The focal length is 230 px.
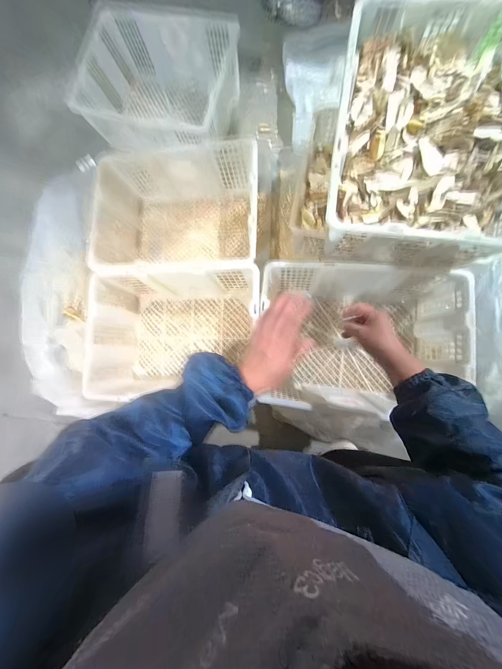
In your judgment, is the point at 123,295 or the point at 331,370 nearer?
the point at 331,370

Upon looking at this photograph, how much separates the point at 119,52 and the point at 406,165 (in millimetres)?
1032

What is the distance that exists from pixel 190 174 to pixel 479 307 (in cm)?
92.2

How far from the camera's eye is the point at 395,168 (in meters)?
0.449

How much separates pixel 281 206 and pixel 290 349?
0.584m

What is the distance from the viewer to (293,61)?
0.770m

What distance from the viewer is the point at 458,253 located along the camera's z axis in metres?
0.447

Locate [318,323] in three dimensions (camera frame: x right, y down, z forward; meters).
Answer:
(0.198, -0.031, 0.686)

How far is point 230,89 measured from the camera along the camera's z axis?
2.530 ft

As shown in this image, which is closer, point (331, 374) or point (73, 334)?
point (331, 374)

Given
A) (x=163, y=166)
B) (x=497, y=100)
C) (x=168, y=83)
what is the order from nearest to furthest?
(x=497, y=100) → (x=163, y=166) → (x=168, y=83)

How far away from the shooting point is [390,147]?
454mm

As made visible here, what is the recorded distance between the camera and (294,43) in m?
0.784

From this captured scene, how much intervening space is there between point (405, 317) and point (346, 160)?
0.433m

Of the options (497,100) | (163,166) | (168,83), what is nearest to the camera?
(497,100)

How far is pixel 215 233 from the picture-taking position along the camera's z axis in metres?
0.768

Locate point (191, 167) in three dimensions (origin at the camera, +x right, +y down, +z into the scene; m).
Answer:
(-0.186, -0.526, 0.732)

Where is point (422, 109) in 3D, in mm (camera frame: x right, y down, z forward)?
(336, -442, 455)

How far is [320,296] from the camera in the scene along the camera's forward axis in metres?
0.682

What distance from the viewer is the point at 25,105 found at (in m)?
0.956

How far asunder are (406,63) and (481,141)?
225 millimetres

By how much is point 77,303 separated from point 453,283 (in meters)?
1.108

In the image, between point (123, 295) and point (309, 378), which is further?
point (123, 295)
